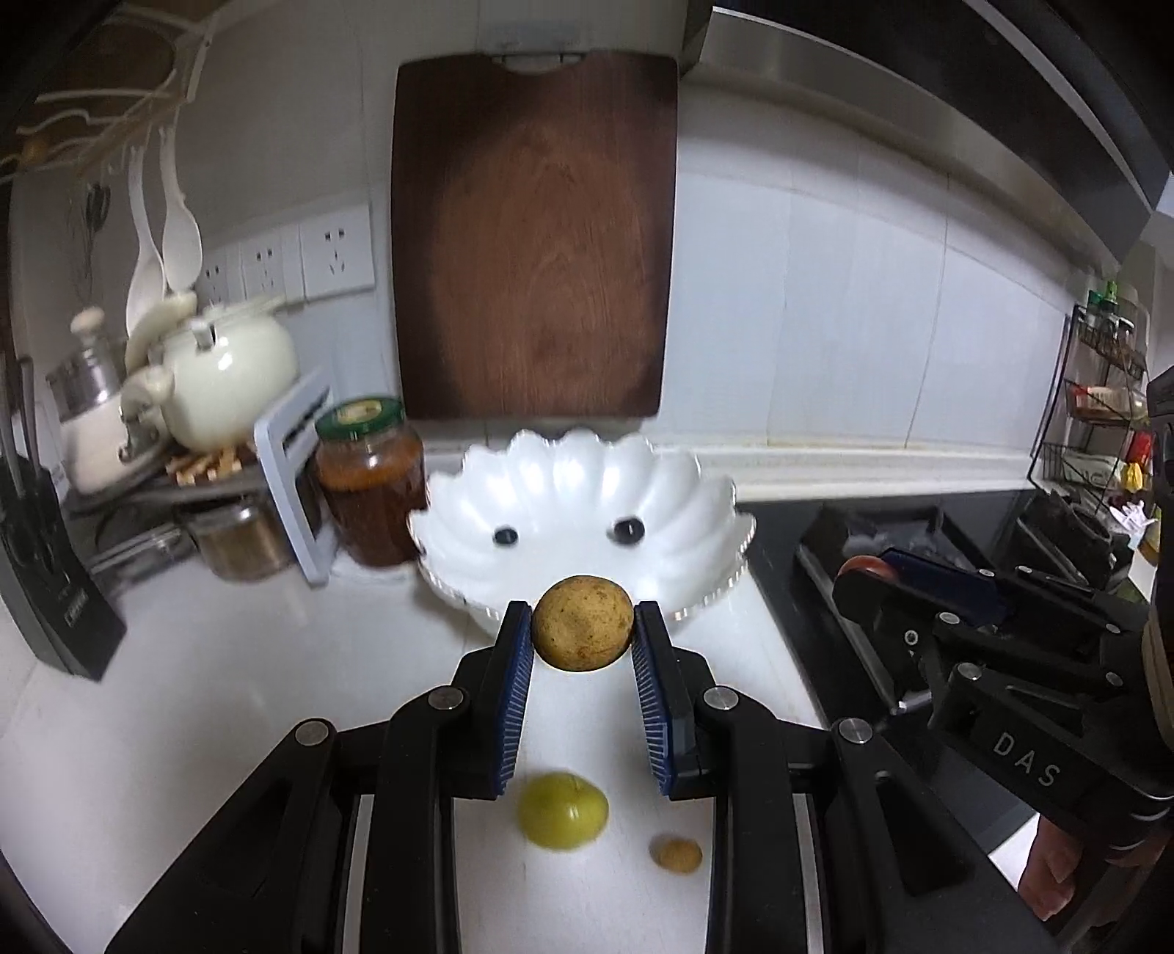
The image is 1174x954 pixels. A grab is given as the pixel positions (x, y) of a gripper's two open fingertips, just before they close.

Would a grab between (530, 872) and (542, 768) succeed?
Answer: Yes

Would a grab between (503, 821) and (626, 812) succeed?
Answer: Yes

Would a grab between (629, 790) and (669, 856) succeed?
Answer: No

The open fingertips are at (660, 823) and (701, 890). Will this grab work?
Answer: Yes

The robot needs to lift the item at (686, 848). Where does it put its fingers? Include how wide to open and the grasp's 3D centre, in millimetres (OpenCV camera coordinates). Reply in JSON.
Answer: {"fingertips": [[651, 835], [709, 881]], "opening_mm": 45, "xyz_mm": [54, 199, 186]}

